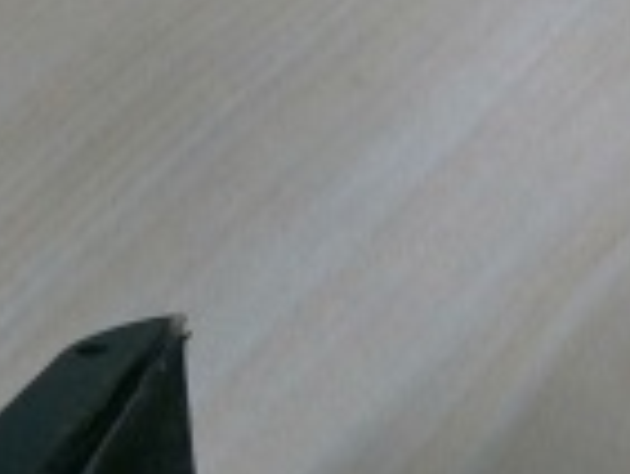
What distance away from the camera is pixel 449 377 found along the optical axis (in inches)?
5.44

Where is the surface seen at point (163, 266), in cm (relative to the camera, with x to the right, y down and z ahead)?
(-2.2, 0.5, 15.0)

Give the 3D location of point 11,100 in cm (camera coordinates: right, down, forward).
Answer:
(-4.8, -2.1, 16.5)

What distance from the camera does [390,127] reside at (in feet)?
0.507

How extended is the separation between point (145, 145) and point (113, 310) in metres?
0.027

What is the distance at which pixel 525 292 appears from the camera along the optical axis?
141mm

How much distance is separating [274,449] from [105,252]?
0.040 metres

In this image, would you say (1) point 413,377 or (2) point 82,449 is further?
(1) point 413,377

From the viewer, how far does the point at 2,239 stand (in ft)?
0.510

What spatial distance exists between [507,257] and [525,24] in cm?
4.1

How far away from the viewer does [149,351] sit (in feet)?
0.301

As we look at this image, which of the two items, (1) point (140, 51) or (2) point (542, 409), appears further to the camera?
(1) point (140, 51)

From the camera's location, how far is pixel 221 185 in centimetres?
15.4

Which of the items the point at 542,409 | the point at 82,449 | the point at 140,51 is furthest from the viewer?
the point at 140,51

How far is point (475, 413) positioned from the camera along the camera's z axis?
0.445 ft

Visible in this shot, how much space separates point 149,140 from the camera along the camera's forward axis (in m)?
0.159

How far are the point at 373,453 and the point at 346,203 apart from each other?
1.52 inches

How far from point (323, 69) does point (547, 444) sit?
70 millimetres

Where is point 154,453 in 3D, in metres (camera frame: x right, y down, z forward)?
(-0.014, 0.020, 0.089)

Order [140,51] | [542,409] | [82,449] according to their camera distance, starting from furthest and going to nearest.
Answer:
[140,51], [542,409], [82,449]

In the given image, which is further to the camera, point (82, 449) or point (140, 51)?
point (140, 51)

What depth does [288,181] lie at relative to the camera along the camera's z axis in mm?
153
